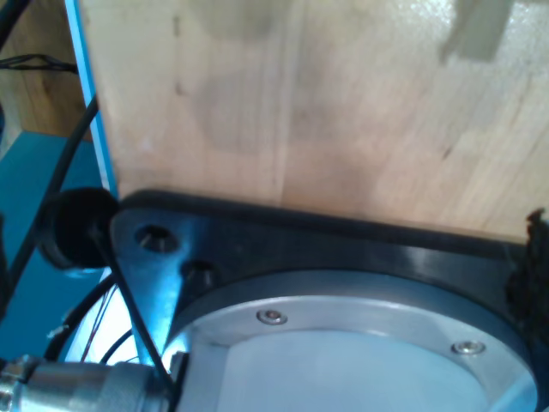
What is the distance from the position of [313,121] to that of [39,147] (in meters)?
1.226

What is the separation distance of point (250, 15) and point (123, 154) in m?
0.048

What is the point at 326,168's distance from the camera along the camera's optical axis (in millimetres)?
115

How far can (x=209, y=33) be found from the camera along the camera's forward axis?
9.5 cm

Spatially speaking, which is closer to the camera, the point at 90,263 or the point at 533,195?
the point at 533,195

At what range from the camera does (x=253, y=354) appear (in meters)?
0.143

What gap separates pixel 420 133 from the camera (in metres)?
0.105

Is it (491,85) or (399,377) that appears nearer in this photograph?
(491,85)

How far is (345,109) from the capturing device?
103 mm

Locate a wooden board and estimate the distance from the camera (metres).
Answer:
(300, 103), 0.103 metres

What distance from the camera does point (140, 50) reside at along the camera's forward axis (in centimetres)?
10.0

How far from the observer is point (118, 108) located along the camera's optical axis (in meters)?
0.111

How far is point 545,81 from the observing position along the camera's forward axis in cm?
9.3

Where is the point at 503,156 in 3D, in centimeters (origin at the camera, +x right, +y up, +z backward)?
(4.7, 1.1, -10.6)

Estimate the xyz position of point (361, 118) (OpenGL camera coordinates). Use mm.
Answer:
(18, 18, -104)

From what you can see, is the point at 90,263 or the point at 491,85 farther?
the point at 90,263

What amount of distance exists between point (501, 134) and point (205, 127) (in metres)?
0.060
